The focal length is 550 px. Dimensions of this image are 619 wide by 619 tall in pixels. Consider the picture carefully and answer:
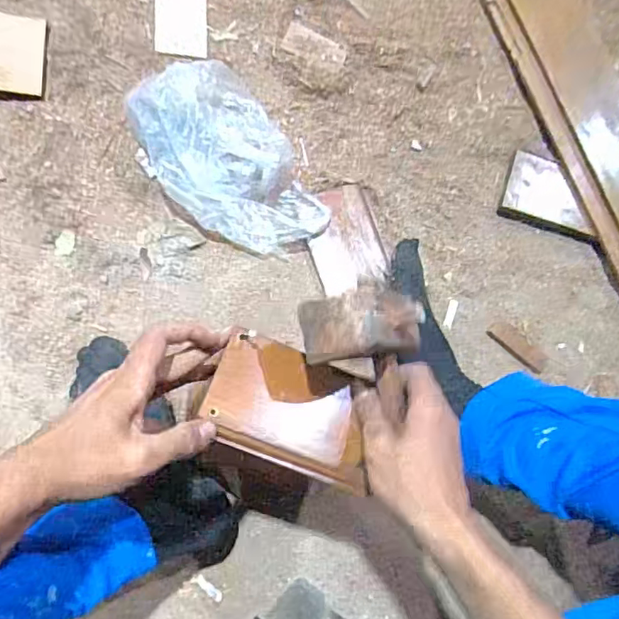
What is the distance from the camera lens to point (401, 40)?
0.71m

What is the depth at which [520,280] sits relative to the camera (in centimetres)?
66.8

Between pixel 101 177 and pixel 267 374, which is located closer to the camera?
pixel 267 374

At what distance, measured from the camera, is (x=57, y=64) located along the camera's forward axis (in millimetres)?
678

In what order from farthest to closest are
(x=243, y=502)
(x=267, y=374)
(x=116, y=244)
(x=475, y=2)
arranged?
1. (x=475, y=2)
2. (x=116, y=244)
3. (x=243, y=502)
4. (x=267, y=374)

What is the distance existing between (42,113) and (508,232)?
560 millimetres

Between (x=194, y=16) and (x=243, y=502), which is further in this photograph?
(x=194, y=16)

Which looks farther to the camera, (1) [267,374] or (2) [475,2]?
(2) [475,2]

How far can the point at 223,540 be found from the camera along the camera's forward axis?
1.922ft

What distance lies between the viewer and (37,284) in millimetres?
633

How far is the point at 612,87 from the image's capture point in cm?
69.4

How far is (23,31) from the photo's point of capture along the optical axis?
676mm

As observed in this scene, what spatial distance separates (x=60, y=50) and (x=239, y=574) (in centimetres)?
62.3

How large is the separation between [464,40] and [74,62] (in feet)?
1.52

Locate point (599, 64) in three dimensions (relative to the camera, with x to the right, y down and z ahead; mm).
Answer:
(362, -302, 698)

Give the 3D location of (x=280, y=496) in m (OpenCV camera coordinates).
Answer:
(-0.032, 0.208, 0.596)

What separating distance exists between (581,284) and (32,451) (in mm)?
614

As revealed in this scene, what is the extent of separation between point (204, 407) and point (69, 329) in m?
0.29

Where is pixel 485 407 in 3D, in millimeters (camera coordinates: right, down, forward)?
(173, 96, 524)

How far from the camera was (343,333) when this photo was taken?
36.6 cm

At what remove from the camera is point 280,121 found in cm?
68.7

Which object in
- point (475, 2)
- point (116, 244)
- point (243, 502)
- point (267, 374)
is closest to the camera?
point (267, 374)

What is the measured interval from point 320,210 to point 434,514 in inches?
16.06
